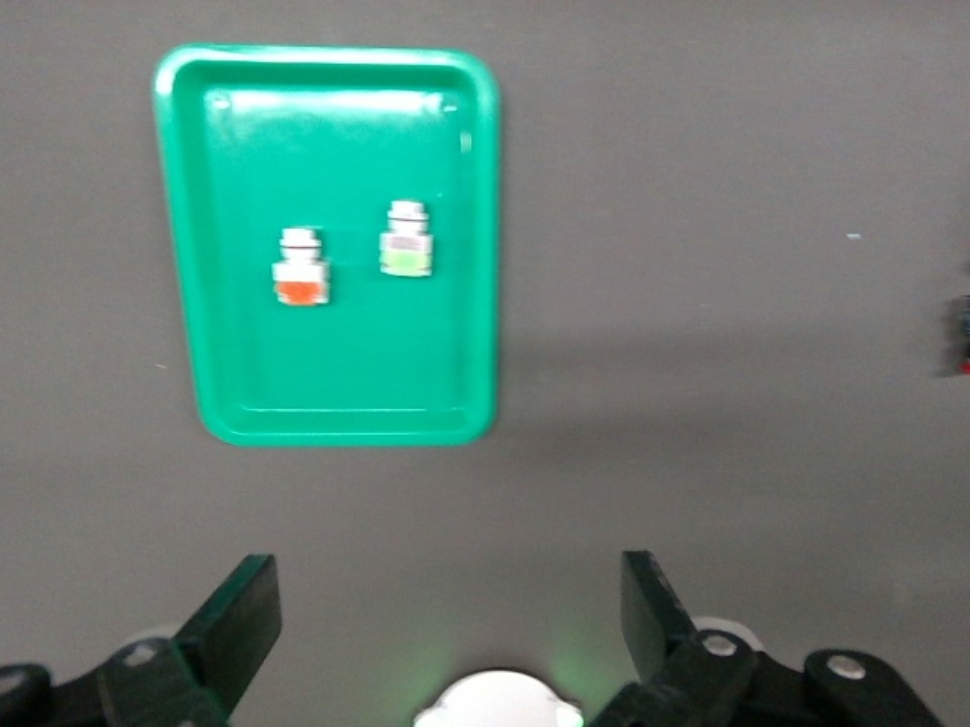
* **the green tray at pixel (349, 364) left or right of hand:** Left.
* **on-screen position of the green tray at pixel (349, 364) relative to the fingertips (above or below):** Above.
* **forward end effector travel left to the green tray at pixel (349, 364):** 15.3in.
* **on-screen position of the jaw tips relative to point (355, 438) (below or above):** Below.
